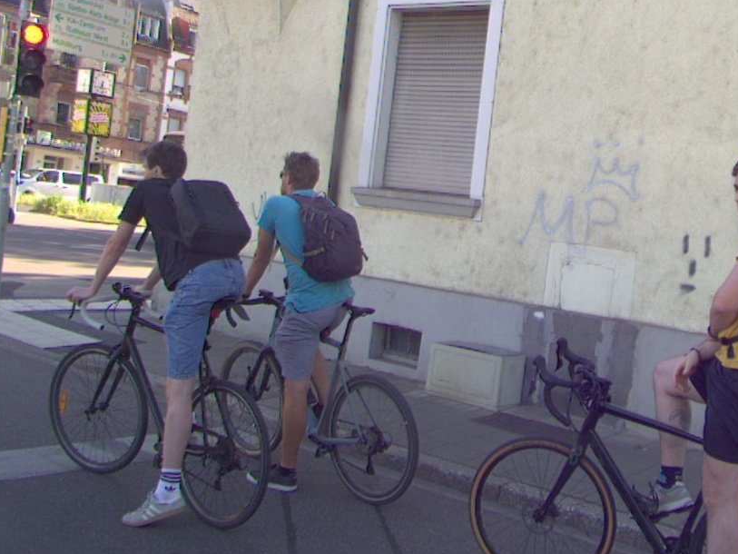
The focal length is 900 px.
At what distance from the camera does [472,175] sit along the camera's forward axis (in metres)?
8.28

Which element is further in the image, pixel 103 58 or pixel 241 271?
pixel 103 58

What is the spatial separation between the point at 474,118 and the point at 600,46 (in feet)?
4.85

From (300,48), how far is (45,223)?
22.8 meters

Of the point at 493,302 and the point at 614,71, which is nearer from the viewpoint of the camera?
the point at 614,71

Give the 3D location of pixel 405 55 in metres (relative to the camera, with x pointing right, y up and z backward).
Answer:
(0.38, 2.12, -8.94)

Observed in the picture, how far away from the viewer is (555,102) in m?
7.55

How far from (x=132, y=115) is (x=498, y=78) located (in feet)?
209

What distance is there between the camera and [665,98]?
22.7ft

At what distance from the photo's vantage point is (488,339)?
26.0 ft

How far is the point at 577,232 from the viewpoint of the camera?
7.39 metres

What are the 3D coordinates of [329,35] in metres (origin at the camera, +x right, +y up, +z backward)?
(-0.37, 2.40, -9.40)

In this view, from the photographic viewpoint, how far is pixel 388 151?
9013 mm

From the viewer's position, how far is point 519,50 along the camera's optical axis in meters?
7.85

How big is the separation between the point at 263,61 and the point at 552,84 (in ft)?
12.1

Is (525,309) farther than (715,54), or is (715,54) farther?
(525,309)

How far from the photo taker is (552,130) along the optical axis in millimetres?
7612

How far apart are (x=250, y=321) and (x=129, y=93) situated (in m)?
66.5

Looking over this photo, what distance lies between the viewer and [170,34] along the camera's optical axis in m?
69.9

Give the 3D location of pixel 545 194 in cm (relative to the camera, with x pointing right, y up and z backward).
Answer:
(153, 69, -762)

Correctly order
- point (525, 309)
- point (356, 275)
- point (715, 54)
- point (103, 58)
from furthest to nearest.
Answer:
point (103, 58), point (525, 309), point (715, 54), point (356, 275)

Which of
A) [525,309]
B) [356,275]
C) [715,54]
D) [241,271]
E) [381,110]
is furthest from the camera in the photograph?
[381,110]

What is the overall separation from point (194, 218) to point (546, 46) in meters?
4.30
